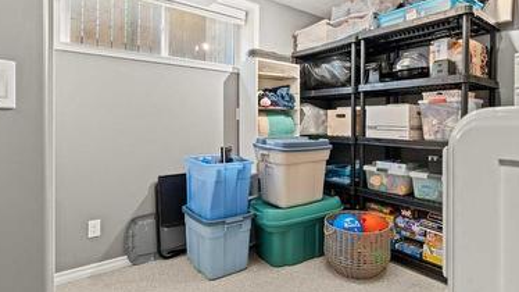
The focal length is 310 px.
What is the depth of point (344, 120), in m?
2.848
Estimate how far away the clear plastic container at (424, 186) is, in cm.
223.2
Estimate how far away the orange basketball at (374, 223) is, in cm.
227.5
